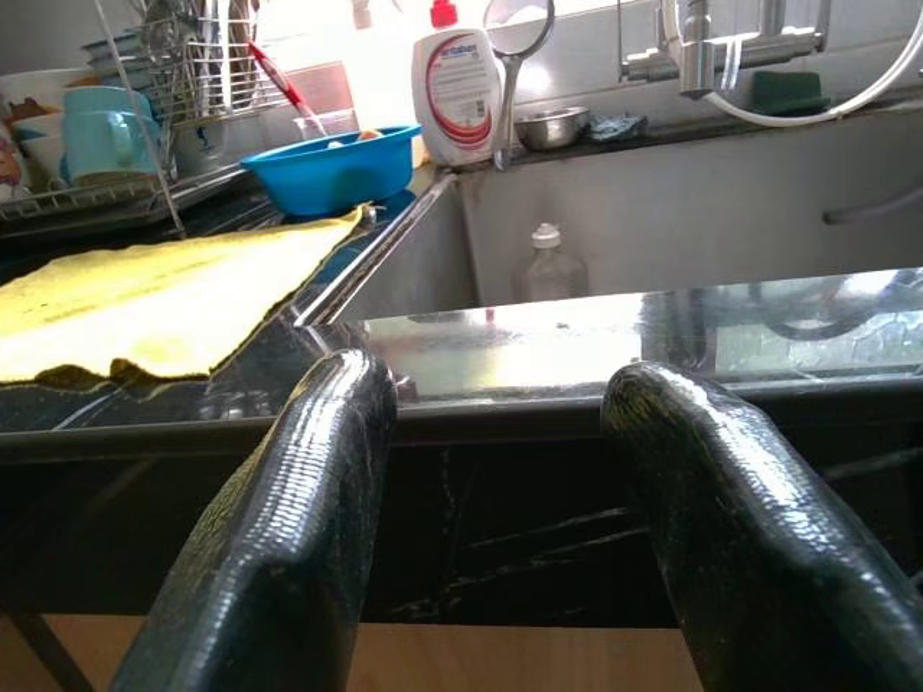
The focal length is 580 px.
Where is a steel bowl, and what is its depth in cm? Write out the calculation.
Position in the image: (545, 130)
Edge pixels: (518, 135), (589, 124)
Apparent span = √((589 - 518)² + (135 - 124)²) = 72 px
Physical span ≈ 7.8 cm
Distance = focal length × physical span / apparent span = 580 × 7.8 / 72 = 62.8 cm
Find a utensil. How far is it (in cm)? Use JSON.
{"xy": [521, 42], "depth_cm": 63.0}
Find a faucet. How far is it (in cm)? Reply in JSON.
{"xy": [776, 43], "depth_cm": 57.0}
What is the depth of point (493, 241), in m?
0.697
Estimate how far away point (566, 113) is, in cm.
63.8
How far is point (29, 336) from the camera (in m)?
0.341
